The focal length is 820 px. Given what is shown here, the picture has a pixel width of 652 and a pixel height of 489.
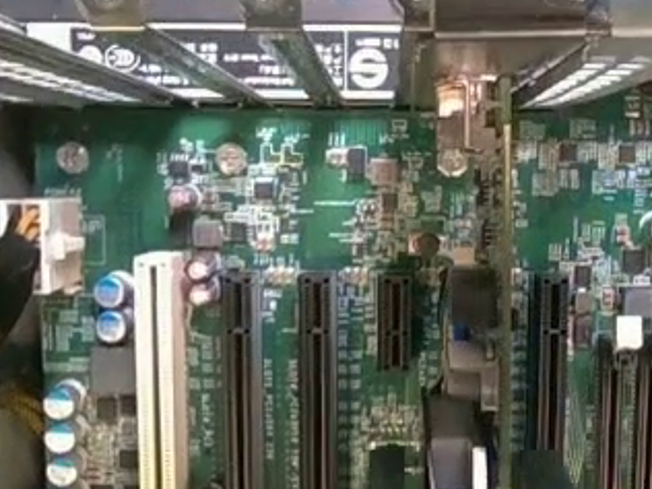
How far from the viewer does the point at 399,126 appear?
216 millimetres

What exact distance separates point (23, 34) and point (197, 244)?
4.20 inches

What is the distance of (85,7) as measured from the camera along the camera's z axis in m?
0.11

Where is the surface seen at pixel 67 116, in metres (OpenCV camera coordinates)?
(-0.068, -0.034, 0.222)

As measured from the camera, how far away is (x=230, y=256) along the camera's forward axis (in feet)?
0.73

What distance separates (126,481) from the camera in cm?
22.5

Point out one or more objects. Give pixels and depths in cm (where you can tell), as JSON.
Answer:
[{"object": "motherboard", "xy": [300, 192], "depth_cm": 21.9}, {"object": "gpu", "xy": [454, 479]}]

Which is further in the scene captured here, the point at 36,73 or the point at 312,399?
the point at 312,399

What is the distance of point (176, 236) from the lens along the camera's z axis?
22.2 cm

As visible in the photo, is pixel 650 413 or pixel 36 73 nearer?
pixel 36 73

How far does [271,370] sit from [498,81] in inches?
4.35

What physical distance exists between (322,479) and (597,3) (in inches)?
6.08

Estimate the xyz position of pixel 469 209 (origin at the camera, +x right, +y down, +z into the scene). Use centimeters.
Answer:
(3.9, -0.9, 21.6)

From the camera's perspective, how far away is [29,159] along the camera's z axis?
0.753ft

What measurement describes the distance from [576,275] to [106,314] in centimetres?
12.5

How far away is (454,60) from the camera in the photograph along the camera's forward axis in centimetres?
12.6

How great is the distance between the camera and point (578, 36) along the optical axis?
0.346 feet
